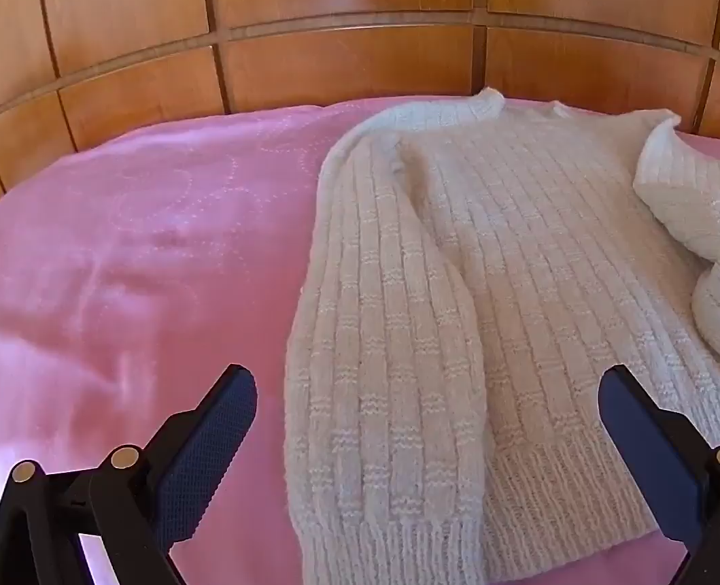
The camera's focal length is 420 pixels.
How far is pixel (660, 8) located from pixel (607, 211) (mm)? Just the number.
393

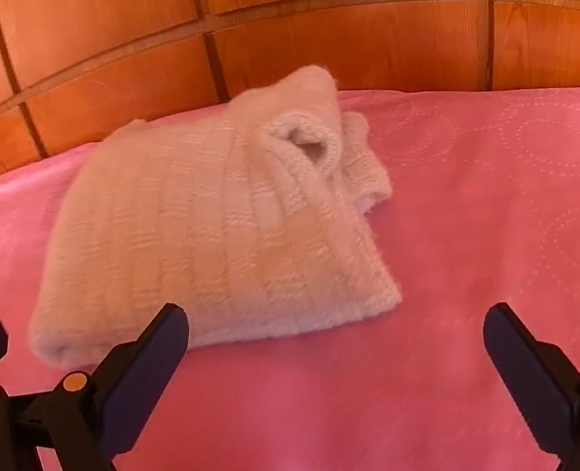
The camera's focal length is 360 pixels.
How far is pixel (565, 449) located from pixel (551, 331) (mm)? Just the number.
143

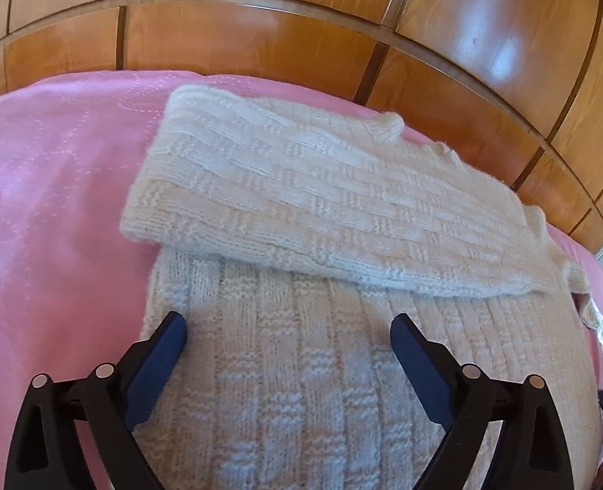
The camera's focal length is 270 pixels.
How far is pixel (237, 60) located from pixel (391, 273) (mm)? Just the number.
351

